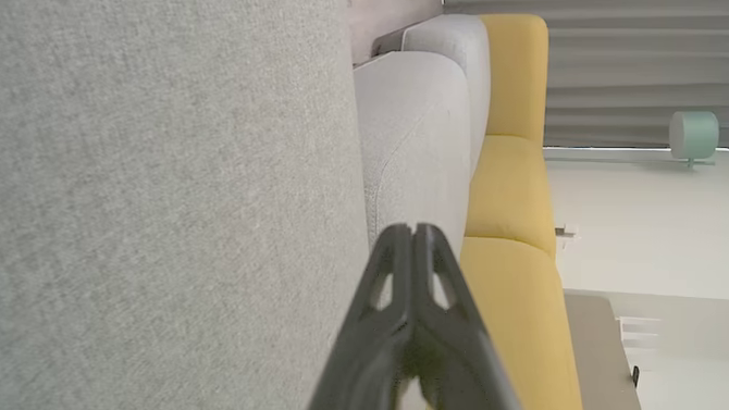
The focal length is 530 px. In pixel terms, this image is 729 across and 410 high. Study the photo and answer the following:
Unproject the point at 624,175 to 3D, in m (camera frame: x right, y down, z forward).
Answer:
(1.540, -0.176, 3.038)

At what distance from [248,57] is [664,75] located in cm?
372.6

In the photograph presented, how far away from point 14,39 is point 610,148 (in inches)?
151.38

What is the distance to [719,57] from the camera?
315.9 centimetres

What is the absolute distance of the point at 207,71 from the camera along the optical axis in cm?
19.8

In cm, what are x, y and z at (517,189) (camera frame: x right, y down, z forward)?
(61.1, -6.2, 208.4)

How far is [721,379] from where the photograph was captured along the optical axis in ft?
6.005

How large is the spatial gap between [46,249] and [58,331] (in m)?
0.022

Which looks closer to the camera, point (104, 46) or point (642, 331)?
point (104, 46)

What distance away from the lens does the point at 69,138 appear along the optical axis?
14.2cm

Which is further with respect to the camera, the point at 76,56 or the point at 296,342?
the point at 296,342

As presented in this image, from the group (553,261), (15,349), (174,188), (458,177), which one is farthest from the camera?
(553,261)

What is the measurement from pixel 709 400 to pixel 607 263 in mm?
615

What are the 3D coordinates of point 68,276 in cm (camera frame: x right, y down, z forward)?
(-7.7, 1.9, 14.4)

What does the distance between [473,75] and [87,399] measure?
6.021 ft

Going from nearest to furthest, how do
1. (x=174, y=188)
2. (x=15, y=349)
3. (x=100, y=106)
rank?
(x=15, y=349), (x=100, y=106), (x=174, y=188)

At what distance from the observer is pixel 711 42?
10.295 feet

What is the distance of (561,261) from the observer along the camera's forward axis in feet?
7.118

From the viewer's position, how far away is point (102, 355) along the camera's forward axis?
15.6 centimetres

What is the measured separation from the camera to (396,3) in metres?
2.138

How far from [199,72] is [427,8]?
2818 mm

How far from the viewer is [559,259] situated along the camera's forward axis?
218.8 cm

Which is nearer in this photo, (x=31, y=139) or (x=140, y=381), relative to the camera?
(x=31, y=139)
